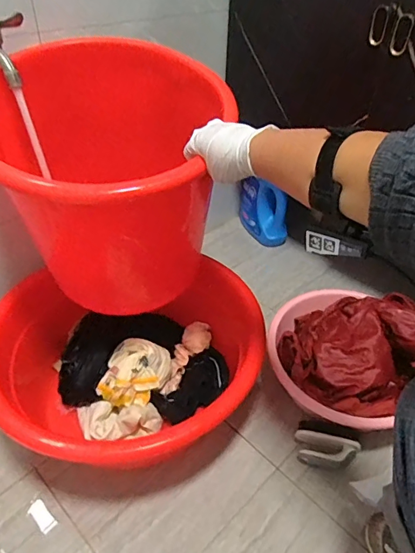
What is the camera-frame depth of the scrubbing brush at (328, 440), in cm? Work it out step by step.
Edge pixels: (295, 440), (359, 440)
Actual size across the view ≈ 11.4 cm
Size in the image = 359 - 295 = 64 px
Focal length ≈ 430 px
Distance from the camera = focal length · actual size / size in the image = 430 · 11.4 / 64 = 76.6 cm
